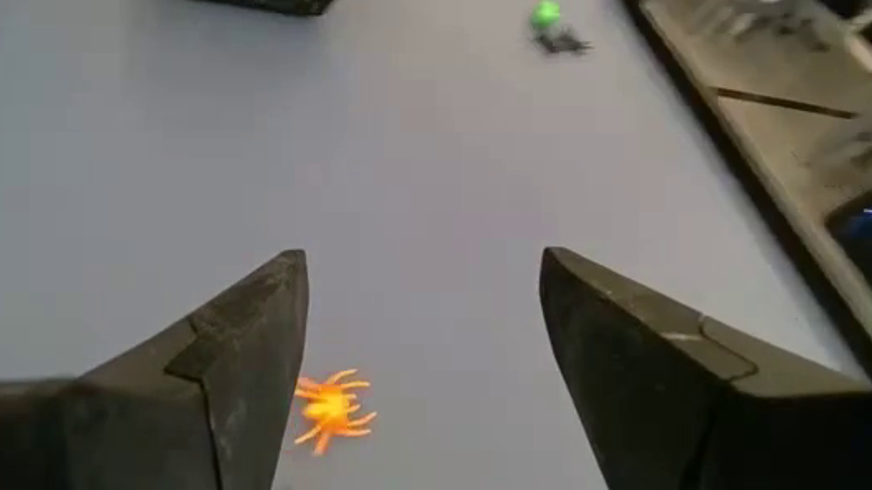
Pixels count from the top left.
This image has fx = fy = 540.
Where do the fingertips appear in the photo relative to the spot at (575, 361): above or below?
The fingertips appear above the spot at (575, 361) in the photo.
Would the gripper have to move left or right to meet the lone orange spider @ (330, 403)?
Left!
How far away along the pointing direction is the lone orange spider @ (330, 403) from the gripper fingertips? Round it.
About 7cm along the axis.
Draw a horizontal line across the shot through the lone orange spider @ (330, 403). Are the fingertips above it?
Yes.
